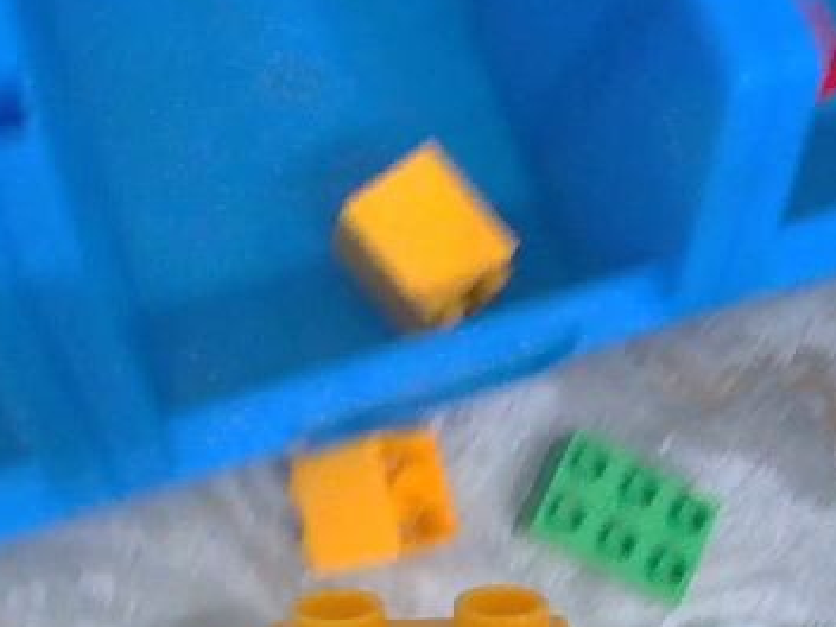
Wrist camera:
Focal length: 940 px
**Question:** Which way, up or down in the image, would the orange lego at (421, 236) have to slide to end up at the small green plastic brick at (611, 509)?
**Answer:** down

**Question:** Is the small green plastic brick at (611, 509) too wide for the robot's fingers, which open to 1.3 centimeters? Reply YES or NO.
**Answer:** YES

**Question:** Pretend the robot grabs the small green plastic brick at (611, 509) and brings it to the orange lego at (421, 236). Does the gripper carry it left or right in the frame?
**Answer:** left

